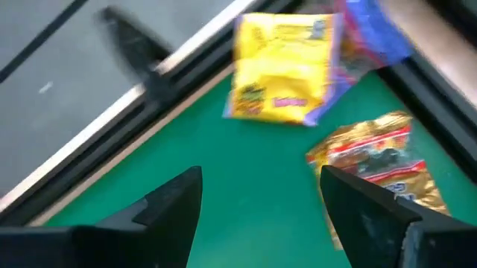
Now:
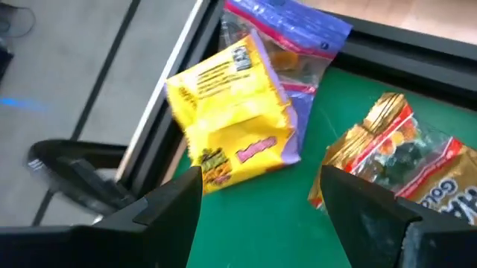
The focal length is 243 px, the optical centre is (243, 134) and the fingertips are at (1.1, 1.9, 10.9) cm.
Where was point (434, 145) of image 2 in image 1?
[409, 159]
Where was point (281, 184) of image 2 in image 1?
[292, 136]
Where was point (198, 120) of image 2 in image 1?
[258, 60]
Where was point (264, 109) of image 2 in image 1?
[311, 78]
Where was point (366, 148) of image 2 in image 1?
[365, 139]
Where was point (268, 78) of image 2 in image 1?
[328, 56]
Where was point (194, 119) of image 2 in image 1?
[253, 56]
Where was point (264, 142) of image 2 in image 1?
[297, 100]
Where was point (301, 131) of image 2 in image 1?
[327, 106]
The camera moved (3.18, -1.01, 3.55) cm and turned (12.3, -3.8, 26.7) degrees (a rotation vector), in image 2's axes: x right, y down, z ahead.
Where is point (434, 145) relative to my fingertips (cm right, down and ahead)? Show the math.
Match in image 1: (409, 159)
Lens distortion: small
Corrected for the turn = (409, 159) rotated by (-12.3, 3.8, -26.7) degrees = (441, 126)
Disparity in y = 126 - 145 = -19 px
Pixels from centre = 126 - 134 = -8 px
Depth = (focal length * move down - pixels from centre * move ahead) / disparity = (243 * (-1.01) - (-8) * 3.55) / (-19) = (-245.43 - (-28.4)) / (-19) = -217.03 / (-19) = 11.4 cm
Right of the camera = (x - centre x) * depth / focal length = (434 - 243) * 11.4 / 243 = 9.0 cm
Down from the camera = (y - centre y) * depth / focal length = (145 - 134) * 11.4 / 243 = 0.5 cm
From the fingertips = (right, down, depth) - fingertips = (9.0, 0.5, 11.4) - (1.1, 1.9, 10.9) = (7.9, -1.4, 0.5) cm
Between the fingers? no
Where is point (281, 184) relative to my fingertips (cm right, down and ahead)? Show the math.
Match in image 1: (292, 136)
Lens distortion: small
Corrected for the turn = (292, 136) rotated by (-12.3, 3.8, -26.7) degrees = (317, 161)
Disparity in x = 317 - 281 = 36 px
Pixels from centre = 317 - 243 = 74 px
Depth = (focal length * move right - pixels from centre * move ahead) / disparity = (243 * 3.18 - 74 * 3.55) / 36 = (772.74 - 262.7) / 36 = 510.04 / 36 = 14.2 cm
Right of the camera = (x - centre x) * depth / focal length = (281 - 243) * 14.2 / 243 = 2.2 cm
Down from the camera = (y - centre y) * depth / focal length = (184 - 134) * 14.2 / 243 = 2.9 cm
From the fingertips = (right, down, depth) - fingertips = (2.2, 2.9, 14.2) - (1.1, 1.9, 10.9) = (1.1, 1.0, 3.3) cm
Between the fingers? no
